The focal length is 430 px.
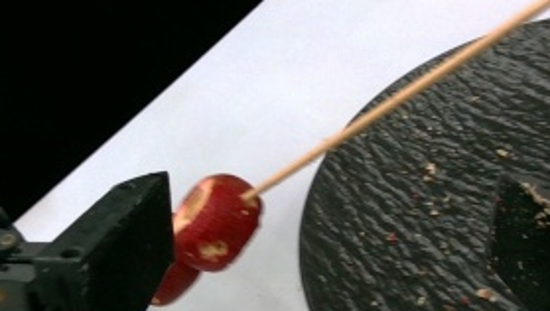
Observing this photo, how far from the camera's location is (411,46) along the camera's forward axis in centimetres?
30.8

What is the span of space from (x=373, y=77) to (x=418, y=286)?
6.87 inches

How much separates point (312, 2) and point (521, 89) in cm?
28.2

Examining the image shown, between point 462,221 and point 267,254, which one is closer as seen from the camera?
point 462,221

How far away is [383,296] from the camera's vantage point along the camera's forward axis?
6.75 inches

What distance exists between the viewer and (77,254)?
67mm

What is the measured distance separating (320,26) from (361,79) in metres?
0.12

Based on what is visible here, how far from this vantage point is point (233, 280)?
24.5 centimetres

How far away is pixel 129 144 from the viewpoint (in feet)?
1.44

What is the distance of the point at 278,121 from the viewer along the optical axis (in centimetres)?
33.1

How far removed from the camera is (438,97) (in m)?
0.23

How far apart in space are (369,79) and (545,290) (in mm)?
245

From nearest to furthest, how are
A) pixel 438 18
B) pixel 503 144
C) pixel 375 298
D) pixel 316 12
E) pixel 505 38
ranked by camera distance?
pixel 375 298 → pixel 503 144 → pixel 505 38 → pixel 438 18 → pixel 316 12

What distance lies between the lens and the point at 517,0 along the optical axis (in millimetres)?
277

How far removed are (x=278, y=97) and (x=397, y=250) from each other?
0.655 ft

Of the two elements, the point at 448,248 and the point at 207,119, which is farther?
the point at 207,119

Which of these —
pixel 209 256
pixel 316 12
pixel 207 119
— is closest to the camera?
pixel 209 256

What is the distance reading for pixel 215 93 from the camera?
0.42 meters

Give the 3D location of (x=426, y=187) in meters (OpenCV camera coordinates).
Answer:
(0.073, 0.016, 0.200)

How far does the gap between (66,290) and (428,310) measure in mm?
137

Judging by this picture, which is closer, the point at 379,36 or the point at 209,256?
the point at 209,256

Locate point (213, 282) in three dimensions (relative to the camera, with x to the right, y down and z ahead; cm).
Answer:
(-3.6, 7.5, 25.3)

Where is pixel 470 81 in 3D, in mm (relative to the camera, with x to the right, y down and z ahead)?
(104, -39, 223)
